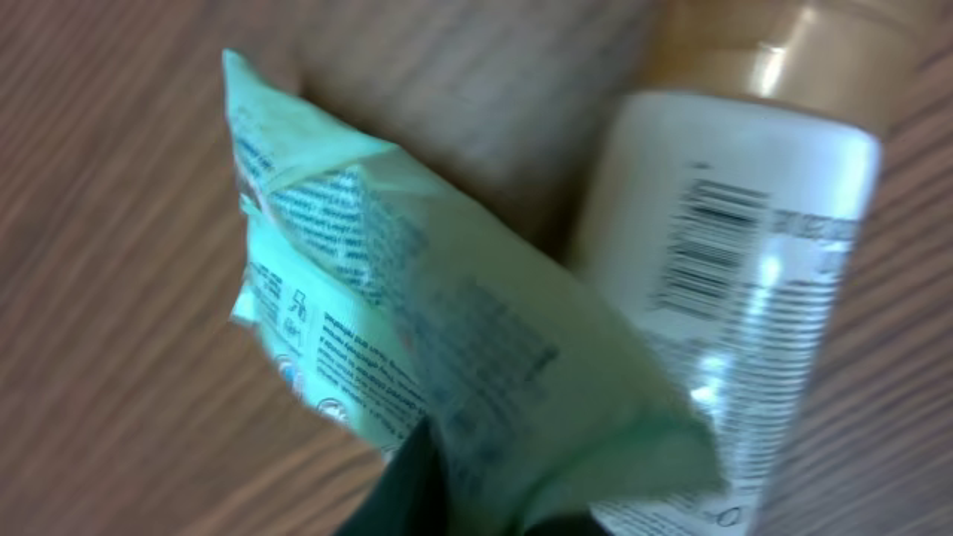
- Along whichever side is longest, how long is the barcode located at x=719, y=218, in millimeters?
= 25
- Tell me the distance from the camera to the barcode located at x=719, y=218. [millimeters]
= 91
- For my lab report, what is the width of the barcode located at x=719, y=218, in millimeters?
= 14
